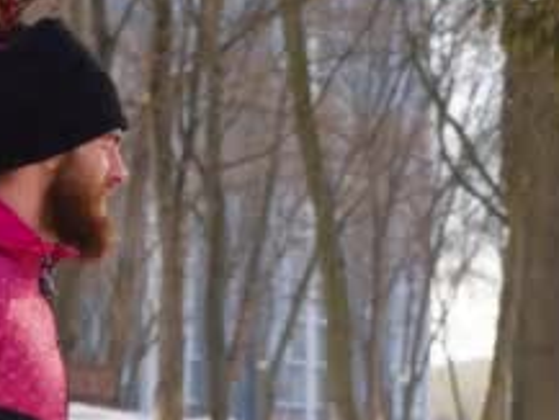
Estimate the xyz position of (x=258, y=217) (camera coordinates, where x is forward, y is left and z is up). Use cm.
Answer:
(3914, 46, -17)

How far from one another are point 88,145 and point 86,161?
26 mm

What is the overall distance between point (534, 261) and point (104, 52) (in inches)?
519

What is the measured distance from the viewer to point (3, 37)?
2.98 metres

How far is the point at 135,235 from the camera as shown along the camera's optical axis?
3038 cm

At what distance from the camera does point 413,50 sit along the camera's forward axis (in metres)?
17.1

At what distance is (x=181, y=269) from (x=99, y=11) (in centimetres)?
721

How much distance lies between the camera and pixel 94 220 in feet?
9.49

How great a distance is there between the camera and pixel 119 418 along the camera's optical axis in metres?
26.8

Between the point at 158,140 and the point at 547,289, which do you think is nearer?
the point at 547,289

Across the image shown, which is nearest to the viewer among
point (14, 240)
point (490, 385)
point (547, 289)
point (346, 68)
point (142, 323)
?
point (14, 240)

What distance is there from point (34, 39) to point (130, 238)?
27.4m

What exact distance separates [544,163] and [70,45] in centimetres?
985

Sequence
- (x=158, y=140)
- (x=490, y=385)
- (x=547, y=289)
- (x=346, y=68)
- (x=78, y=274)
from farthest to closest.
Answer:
(x=346, y=68) → (x=78, y=274) → (x=158, y=140) → (x=490, y=385) → (x=547, y=289)

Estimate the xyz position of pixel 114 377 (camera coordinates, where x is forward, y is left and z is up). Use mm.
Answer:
(28859, 2732, -2774)

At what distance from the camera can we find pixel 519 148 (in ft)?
43.8

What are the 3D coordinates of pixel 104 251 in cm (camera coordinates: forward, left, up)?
(292, 29, -7)

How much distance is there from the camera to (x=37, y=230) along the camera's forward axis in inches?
113

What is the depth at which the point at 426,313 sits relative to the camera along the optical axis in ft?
138

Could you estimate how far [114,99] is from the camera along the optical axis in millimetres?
2990

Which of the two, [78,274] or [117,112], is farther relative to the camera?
[78,274]

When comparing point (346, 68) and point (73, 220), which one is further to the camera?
point (346, 68)

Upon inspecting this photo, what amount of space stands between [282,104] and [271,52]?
187 cm
